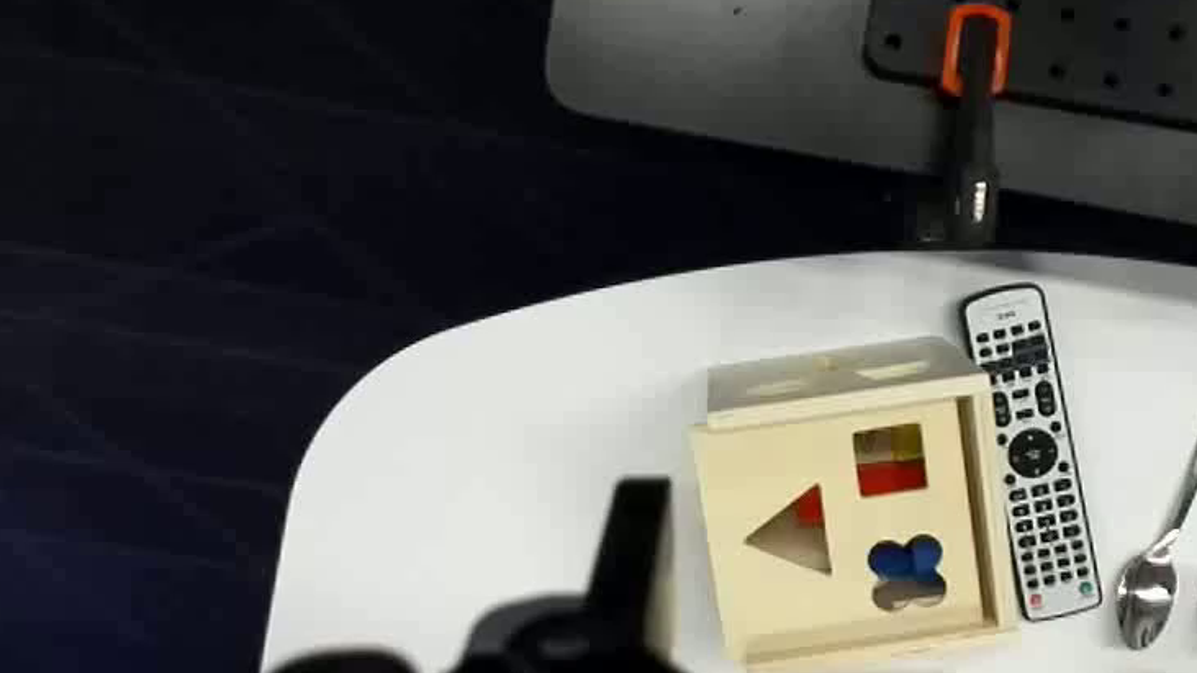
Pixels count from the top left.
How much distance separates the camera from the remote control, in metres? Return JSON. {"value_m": 0.705}
